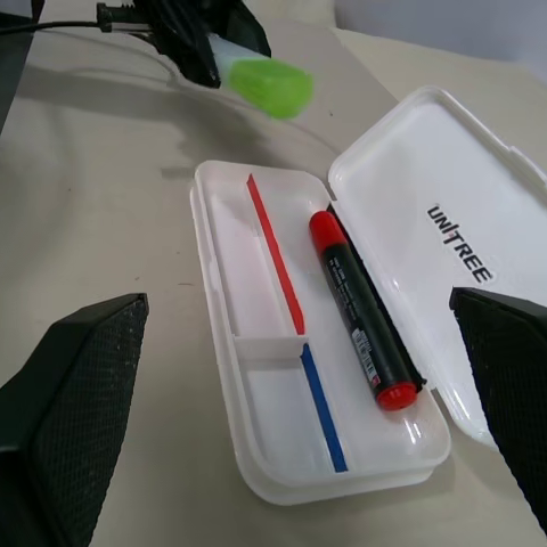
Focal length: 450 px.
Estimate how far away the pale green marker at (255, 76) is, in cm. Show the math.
Real size ~ 2.4 cm
Edge pixels: (247, 99), (264, 55)
Apparent size = sqrt((264 - 247)**2 + (99 - 55)**2) = 47 px
Depth = focal length * real size / apparent size = 450 * 2.4 / 47 = 23.0 cm
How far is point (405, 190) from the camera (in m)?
0.245
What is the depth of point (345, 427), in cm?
18.8
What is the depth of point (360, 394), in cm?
20.1
